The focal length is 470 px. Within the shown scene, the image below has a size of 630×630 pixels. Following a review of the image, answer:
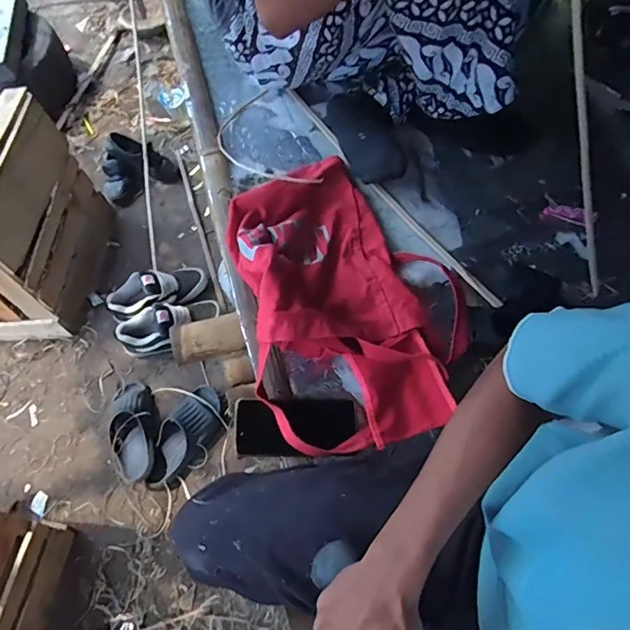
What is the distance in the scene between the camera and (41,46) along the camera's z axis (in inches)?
68.77

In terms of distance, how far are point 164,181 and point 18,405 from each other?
822 millimetres

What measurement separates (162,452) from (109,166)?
101.2 centimetres

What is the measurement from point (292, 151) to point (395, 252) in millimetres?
289

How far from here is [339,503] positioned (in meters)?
0.532

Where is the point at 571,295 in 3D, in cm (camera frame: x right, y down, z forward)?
(41.6, -3.1, 76.5)

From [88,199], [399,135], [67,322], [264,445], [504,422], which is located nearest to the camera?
[504,422]

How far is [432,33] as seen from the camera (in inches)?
26.68

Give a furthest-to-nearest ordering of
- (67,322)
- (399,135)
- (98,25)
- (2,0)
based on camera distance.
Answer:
(98,25), (2,0), (67,322), (399,135)

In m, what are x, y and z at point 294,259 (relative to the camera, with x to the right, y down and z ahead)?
(-0.032, -0.087, 0.737)

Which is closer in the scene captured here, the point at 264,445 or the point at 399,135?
the point at 264,445

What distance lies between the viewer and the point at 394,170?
777mm

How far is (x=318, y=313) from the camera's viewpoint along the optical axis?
0.653 metres

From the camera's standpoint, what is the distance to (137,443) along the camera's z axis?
1109 millimetres

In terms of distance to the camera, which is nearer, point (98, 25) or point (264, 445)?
point (264, 445)

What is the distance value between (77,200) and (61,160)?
0.129 m

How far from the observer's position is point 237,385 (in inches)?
27.07

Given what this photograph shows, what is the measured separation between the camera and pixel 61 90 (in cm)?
181.4

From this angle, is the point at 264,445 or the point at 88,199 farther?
the point at 88,199

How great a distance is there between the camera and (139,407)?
1137 mm

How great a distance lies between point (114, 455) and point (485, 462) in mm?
991

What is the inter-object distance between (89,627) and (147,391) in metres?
0.514

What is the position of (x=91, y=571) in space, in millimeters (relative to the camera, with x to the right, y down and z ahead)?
(-499, 573, 1053)
